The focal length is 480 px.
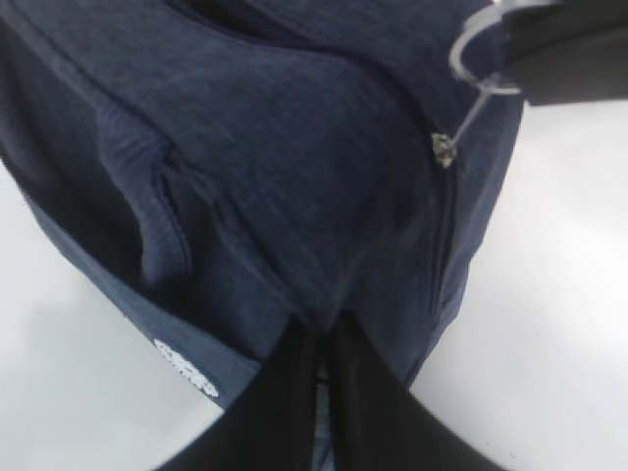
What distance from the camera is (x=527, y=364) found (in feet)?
0.71

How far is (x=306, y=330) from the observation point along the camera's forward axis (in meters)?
0.10

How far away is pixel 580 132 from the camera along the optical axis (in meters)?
0.28

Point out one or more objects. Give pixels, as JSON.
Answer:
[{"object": "small white logo", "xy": [183, 367]}]

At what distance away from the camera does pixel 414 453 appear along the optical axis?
0.210 ft

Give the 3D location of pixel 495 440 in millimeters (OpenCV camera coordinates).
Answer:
(75, 92, 203)

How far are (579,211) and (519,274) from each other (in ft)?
0.17

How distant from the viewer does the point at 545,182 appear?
264mm

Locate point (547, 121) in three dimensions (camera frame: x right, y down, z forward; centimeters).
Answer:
(13.6, -5.7, 28.4)

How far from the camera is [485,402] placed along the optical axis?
21.0cm

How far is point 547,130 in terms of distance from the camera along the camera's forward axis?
0.28m

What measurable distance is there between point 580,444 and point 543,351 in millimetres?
38

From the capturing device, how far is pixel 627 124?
276 mm

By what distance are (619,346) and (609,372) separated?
1.3cm

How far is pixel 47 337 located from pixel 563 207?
0.28m
